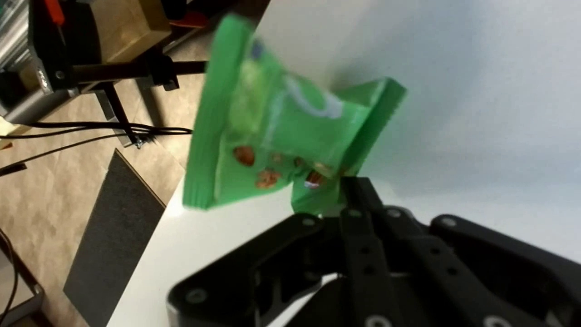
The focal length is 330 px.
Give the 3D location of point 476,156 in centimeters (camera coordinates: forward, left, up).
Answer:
(15.1, -8.3, 0.4)

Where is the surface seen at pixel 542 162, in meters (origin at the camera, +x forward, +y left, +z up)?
(0.140, -0.104, 0.001)

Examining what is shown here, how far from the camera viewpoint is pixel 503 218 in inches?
6.03

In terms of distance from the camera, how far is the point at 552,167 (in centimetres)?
13.9

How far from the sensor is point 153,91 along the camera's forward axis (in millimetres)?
1542

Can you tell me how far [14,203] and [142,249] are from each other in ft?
5.313

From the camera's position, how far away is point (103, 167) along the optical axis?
196.6 centimetres

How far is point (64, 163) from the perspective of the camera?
2.178 m

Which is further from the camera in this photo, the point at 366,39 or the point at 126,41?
the point at 126,41

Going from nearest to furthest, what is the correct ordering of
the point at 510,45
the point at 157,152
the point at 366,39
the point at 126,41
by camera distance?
the point at 510,45, the point at 366,39, the point at 126,41, the point at 157,152

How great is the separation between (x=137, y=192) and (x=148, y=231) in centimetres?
24.6

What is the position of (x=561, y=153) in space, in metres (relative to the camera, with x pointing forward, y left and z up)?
(0.136, -0.109, 0.005)

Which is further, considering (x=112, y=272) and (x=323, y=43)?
(x=112, y=272)

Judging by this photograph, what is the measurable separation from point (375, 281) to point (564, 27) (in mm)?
120

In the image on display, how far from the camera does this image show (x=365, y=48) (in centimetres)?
16.0

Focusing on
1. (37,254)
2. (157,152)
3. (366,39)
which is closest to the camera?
(366,39)

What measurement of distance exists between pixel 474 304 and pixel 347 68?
0.123m

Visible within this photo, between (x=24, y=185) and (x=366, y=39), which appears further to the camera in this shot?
(x=24, y=185)

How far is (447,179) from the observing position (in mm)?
160

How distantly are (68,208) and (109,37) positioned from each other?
8.042 ft

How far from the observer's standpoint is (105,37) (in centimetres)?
36.3

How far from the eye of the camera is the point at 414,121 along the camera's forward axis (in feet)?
0.522

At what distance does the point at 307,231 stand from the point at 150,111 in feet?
5.426
